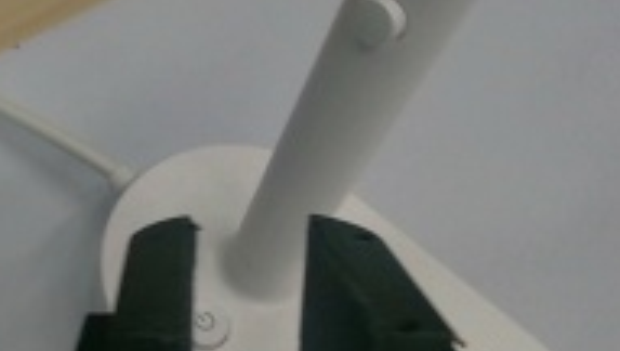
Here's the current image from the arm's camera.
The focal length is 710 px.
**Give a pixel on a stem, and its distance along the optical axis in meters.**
(310, 134), 0.162 meters

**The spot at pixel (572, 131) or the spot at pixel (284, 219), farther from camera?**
The spot at pixel (572, 131)

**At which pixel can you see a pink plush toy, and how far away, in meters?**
I'd need a view that shows the pink plush toy, and this one doesn't.

